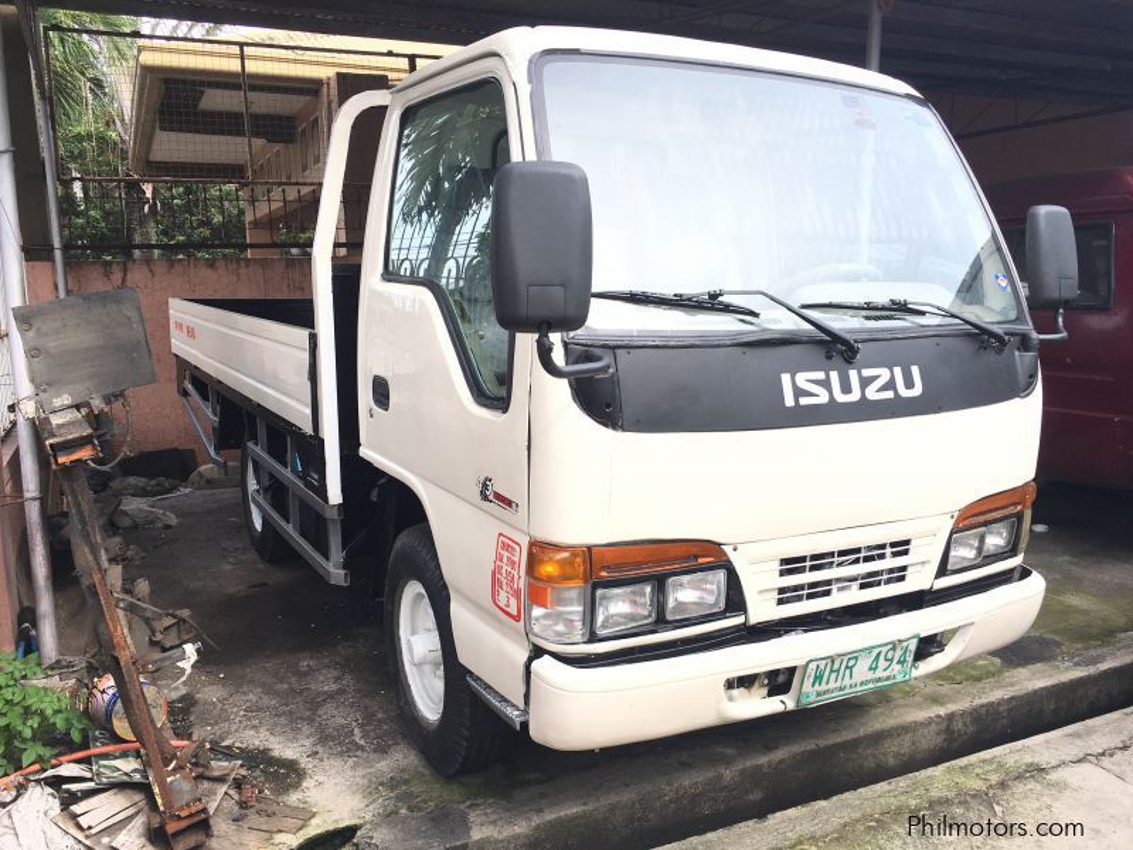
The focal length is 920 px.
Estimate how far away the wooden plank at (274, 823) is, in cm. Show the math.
Endpoints: (241, 821), (307, 823)
Real span ≈ 20.0 cm
Span in the image = √((307 - 241)² + (823 - 821)²) = 66 px
Distance from the camera = focal length · real span / span in the image = 920 · 20.0 / 66 = 278.8 cm
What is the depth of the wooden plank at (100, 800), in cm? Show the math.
Endpoints: (70, 812), (144, 793)
Real span ≈ 22.6 cm
Span in the image = √((144 - 70)² + (812 - 793)²) = 76 px
Distance from the camera = focal length · real span / span in the image = 920 · 22.6 / 76 = 273.6 cm
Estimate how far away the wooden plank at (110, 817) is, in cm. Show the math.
Endpoints: (83, 830), (144, 799)
Real span ≈ 19.8 cm
Span in the image = √((144 - 83)² + (830 - 799)²) = 68 px
Distance from the camera = focal length · real span / span in the image = 920 · 19.8 / 68 = 267.9 cm
